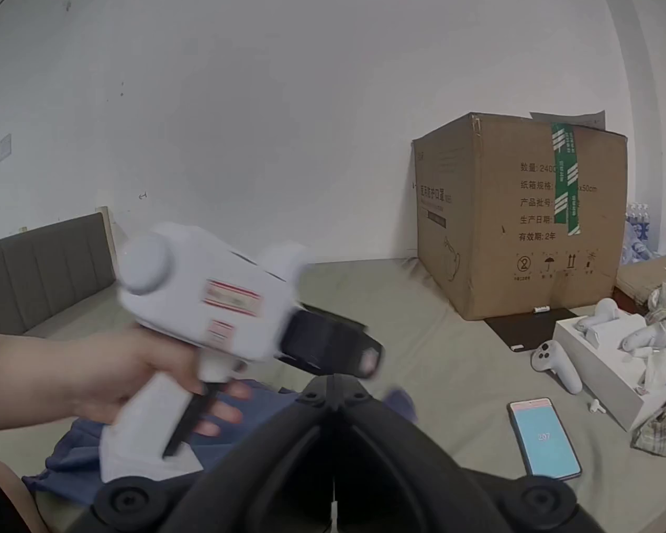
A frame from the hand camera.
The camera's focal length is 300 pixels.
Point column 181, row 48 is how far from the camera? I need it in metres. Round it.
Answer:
1.02 m
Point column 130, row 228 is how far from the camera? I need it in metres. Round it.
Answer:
1.27 m
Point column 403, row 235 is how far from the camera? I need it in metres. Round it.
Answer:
1.25 m
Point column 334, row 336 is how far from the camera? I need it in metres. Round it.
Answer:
0.21 m
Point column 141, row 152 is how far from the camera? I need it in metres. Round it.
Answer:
1.17 m
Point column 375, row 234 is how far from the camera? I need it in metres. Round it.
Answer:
1.26 m
